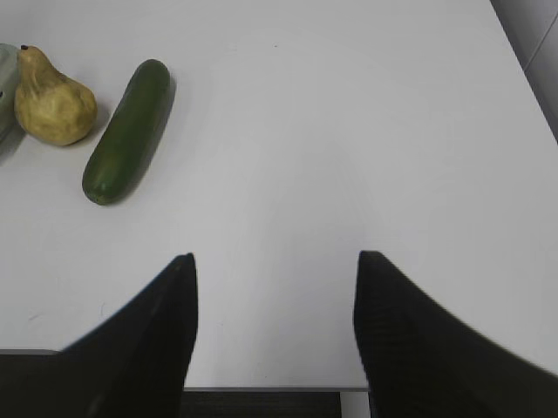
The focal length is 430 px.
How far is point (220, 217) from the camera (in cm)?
38.7
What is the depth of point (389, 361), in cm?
9.3
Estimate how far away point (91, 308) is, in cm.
34.0
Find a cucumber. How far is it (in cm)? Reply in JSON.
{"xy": [120, 157], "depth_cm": 37.8}
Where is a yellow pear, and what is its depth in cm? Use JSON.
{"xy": [55, 106], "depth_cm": 38.9}
